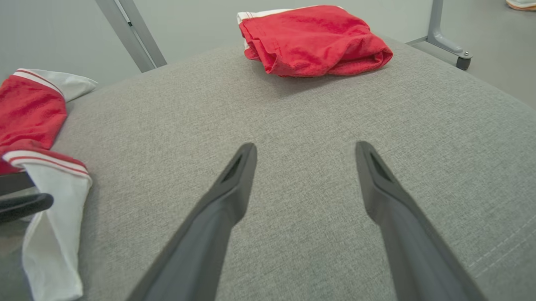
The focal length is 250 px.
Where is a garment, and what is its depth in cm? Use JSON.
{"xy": [309, 42], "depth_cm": 28.2}
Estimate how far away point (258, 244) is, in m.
0.169
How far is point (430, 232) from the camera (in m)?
0.067
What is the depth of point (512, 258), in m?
0.154
